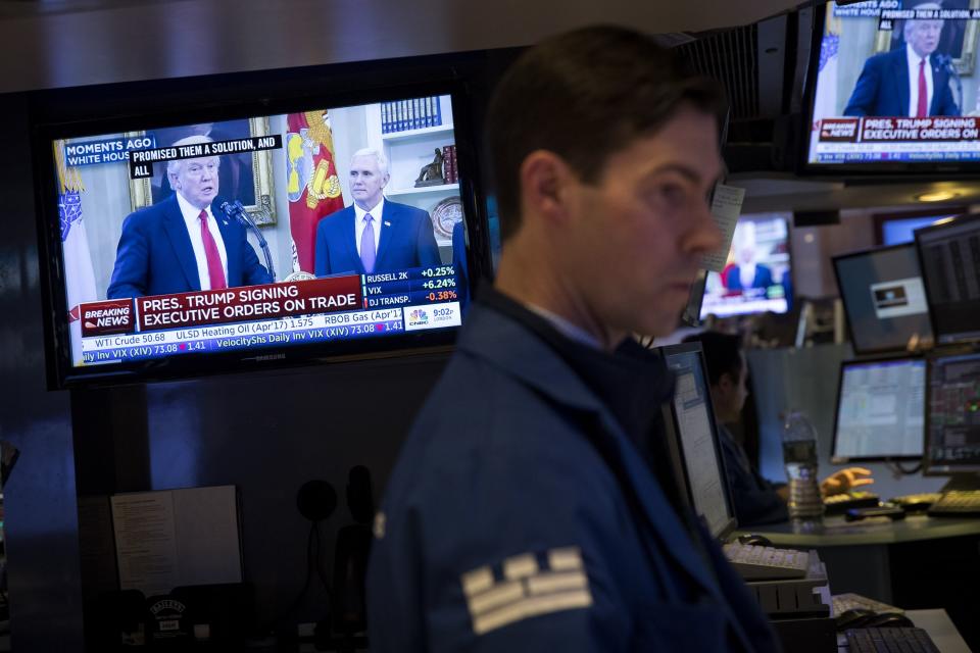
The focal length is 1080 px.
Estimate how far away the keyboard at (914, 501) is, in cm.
405.1
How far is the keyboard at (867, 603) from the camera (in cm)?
246.5
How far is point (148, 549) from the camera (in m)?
2.514
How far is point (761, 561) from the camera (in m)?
1.954
